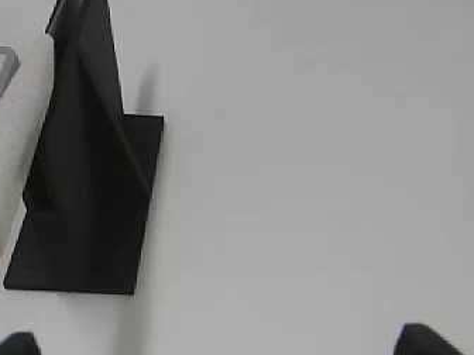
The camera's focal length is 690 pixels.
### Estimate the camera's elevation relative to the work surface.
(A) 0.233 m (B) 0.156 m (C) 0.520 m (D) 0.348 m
(D) 0.348 m

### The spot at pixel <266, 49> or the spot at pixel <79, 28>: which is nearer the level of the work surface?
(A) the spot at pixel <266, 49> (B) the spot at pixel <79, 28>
(A) the spot at pixel <266, 49>

